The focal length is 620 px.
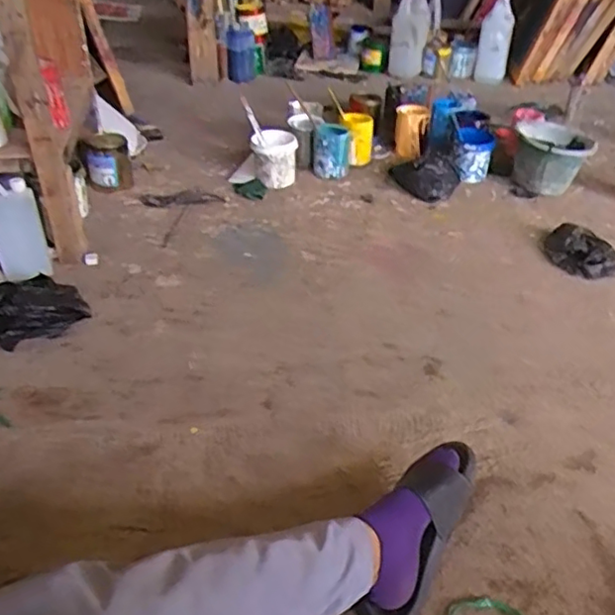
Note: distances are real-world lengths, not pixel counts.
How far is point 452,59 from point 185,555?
6.925 feet

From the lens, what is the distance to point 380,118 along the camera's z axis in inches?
73.26

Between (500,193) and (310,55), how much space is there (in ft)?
3.588

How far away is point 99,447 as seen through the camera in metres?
1.033

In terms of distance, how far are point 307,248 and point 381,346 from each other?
0.351 meters

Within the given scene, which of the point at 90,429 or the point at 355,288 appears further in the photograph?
the point at 355,288

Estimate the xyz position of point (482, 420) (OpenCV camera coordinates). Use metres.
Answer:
(0.306, 0.197, 1.064)

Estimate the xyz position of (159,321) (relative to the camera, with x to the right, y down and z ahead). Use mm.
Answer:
(-287, 27, 1245)

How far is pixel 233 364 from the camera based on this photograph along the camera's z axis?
1.181 metres

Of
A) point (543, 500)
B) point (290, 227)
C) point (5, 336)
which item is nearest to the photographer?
point (543, 500)

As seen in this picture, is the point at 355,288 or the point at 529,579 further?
the point at 355,288

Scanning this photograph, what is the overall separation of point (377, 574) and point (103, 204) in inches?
43.67

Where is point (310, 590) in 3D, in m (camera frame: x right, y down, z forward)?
(0.004, 0.319, 0.701)

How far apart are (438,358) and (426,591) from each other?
1.573 feet

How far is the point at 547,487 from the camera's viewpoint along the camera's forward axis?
3.132 ft

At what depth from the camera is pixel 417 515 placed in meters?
0.835

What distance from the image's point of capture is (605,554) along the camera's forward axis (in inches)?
33.69

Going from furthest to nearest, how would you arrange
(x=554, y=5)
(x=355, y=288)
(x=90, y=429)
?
(x=554, y=5)
(x=355, y=288)
(x=90, y=429)

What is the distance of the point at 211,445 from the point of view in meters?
1.018

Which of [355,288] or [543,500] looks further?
[355,288]

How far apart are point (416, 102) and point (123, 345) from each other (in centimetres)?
115.9

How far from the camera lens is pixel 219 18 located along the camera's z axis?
2097 millimetres

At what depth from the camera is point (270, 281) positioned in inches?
53.68
